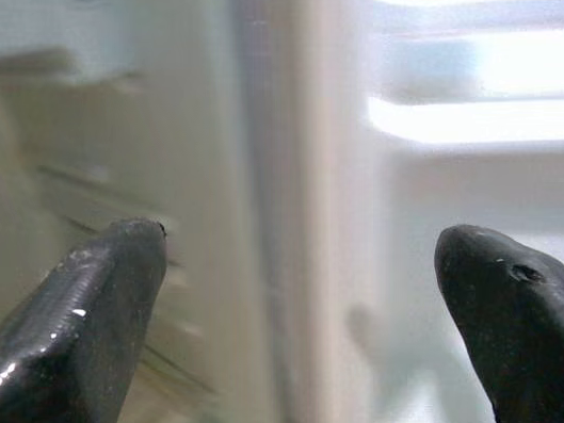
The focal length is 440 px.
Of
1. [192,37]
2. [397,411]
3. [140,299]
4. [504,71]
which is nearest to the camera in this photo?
[140,299]

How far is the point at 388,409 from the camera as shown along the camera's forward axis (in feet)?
0.987

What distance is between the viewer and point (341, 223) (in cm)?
19.2

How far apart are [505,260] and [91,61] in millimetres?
288

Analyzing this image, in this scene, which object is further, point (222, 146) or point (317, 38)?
point (222, 146)

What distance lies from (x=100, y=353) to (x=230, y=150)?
8.82 inches

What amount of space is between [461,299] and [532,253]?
0.068ft

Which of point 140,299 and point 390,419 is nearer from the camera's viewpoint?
point 140,299

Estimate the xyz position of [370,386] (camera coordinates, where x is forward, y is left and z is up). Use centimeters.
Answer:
(29.5, -6.0, -12.0)

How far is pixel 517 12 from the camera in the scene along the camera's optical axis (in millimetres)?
141

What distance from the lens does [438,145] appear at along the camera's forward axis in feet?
0.566

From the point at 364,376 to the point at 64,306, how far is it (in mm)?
258

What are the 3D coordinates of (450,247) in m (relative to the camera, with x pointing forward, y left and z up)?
(0.095, -0.037, -0.008)

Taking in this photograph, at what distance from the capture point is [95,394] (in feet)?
0.212

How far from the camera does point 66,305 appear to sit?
0.201 ft

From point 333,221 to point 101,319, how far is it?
134 mm

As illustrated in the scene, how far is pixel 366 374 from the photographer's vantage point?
28.9cm

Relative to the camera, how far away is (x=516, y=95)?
0.518ft

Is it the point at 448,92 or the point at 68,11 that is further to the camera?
the point at 68,11

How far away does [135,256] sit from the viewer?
8.1 centimetres

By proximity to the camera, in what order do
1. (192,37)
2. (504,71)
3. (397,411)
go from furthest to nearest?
(397,411)
(192,37)
(504,71)

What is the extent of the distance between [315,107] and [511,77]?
0.070m

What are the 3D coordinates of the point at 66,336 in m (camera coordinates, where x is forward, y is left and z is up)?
(0.058, 0.029, -0.017)
